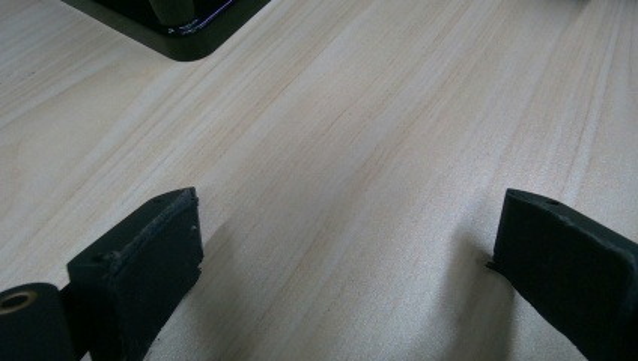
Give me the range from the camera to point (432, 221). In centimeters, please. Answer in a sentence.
Measured from the camera, point (432, 221) is 11.1cm away.

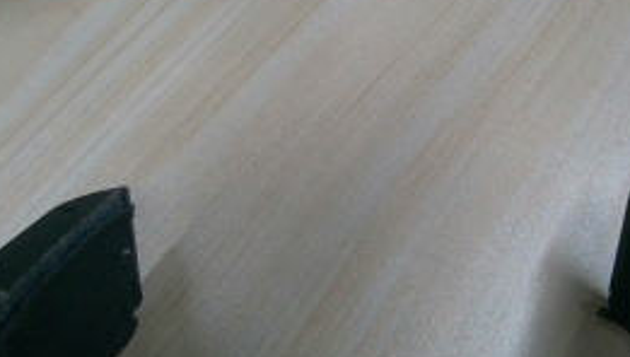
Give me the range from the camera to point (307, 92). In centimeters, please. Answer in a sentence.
Measured from the camera, point (307, 92) is 12.8cm away.

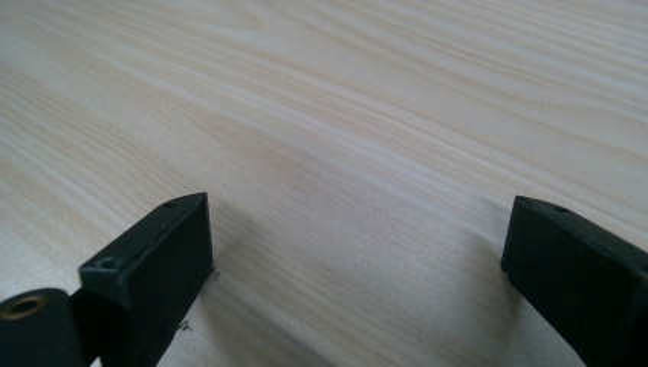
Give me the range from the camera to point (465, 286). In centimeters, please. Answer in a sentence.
Measured from the camera, point (465, 286) is 10.1cm away.

